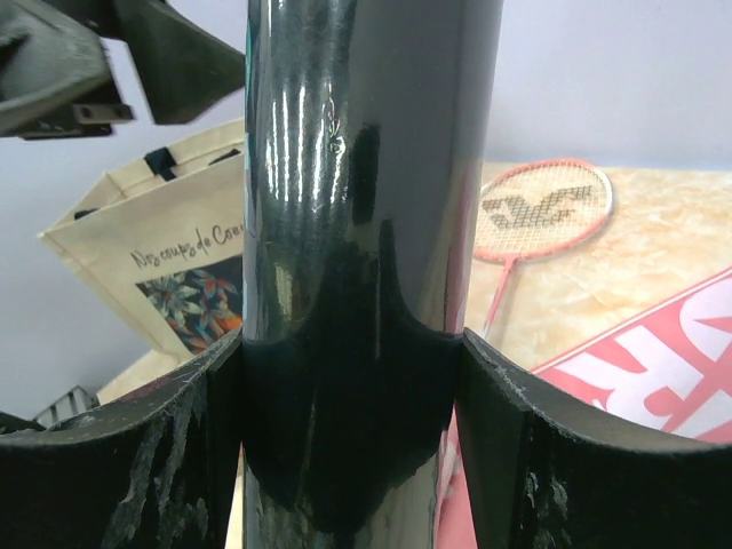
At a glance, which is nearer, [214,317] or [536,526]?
[536,526]

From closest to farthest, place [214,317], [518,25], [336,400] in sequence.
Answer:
[336,400], [214,317], [518,25]

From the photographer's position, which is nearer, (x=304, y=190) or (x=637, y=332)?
(x=304, y=190)

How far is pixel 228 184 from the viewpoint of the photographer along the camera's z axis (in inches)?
17.14

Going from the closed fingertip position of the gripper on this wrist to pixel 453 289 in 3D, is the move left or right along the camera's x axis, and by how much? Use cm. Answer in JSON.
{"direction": "right", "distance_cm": 2.6}

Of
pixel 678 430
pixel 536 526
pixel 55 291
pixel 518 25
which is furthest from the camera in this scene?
pixel 55 291

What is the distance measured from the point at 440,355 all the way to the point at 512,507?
0.038 m

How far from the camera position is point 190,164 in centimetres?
59.4

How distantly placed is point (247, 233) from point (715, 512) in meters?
0.099

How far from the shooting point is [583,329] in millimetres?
422

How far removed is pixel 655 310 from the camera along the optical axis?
39.1cm

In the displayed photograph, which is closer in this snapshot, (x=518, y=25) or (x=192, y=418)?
(x=192, y=418)

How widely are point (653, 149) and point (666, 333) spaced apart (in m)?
0.318

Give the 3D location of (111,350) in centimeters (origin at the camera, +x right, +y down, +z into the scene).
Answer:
(-42.8, 12.1, 74.8)

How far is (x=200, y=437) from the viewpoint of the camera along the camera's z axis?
0.092 metres

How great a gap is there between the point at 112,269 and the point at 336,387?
526 mm

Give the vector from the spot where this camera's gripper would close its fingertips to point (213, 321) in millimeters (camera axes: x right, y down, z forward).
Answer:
(-189, 35, 416)

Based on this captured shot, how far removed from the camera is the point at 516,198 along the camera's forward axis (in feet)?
2.105

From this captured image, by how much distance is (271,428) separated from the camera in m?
0.114

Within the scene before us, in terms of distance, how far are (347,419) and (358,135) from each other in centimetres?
6.5

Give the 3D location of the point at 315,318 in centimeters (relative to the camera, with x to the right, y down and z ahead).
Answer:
(-1.2, 0.9, 10.2)

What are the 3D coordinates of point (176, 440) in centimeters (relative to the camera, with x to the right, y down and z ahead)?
(-3.4, 2.9, 7.9)

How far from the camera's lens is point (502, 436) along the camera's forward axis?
93 mm

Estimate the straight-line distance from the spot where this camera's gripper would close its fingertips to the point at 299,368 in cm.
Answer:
4.5

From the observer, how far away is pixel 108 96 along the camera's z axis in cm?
25.0

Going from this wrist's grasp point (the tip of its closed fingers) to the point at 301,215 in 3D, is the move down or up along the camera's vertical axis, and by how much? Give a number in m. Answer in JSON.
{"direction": "up", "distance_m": 0.034}

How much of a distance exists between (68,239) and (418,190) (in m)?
0.535
